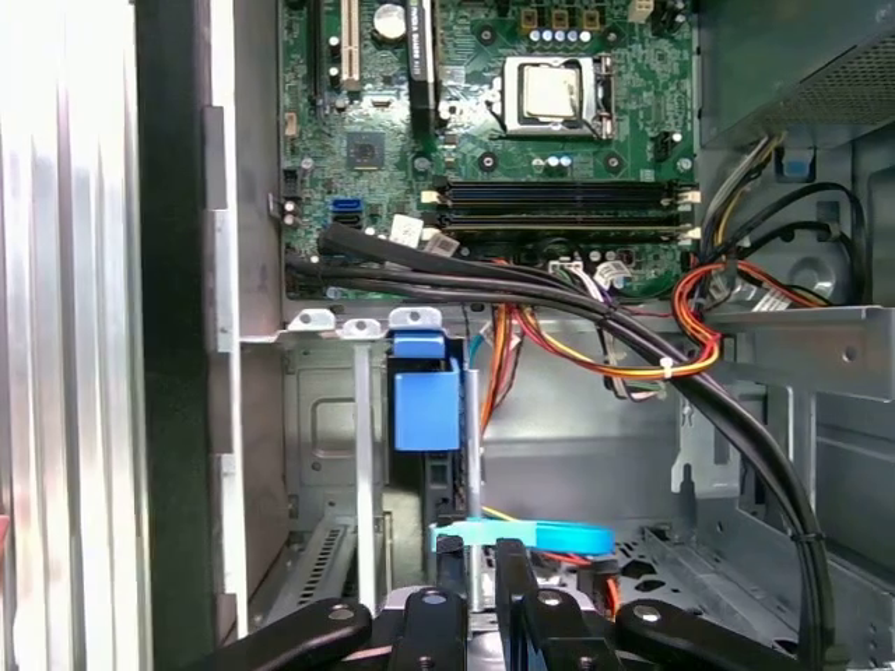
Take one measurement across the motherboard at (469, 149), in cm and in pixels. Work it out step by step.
Actual size ≈ 24.5 cm
Edges: (283, 149), (692, 149)
Size in pixels = 692 - 283 = 409 px
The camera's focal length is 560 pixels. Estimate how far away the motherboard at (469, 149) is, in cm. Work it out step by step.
Distance = focal length · actual size / size in pixels = 560 · 24.5 / 409 = 33.5 cm
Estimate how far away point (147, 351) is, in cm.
16.6
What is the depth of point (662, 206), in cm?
32.7
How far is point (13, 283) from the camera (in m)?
0.333
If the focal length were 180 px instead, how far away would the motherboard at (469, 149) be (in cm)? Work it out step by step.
Distance = focal length · actual size / size in pixels = 180 · 24.5 / 409 = 10.8 cm
